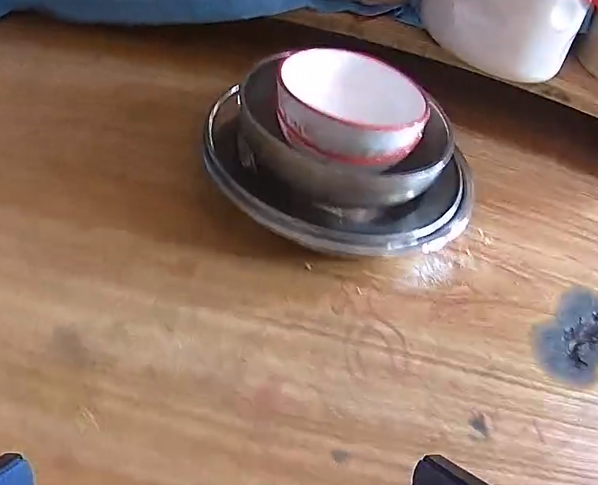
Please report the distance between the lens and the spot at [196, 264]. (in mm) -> approx. 313 millimetres
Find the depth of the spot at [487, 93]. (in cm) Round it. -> approx. 50 centimetres
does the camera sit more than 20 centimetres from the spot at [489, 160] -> yep
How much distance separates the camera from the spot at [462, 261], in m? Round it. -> approx. 0.35 metres
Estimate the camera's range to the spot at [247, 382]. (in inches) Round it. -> approx. 11 inches
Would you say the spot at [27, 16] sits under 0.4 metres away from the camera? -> nope
